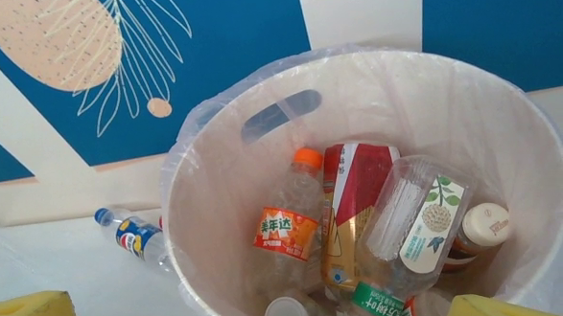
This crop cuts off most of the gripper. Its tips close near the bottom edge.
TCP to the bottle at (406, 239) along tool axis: 0.173 m
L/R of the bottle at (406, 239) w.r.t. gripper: right
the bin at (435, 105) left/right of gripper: right
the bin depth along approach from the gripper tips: 0.252 m
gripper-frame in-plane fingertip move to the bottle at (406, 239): right 0.116 m / down 0.104 m
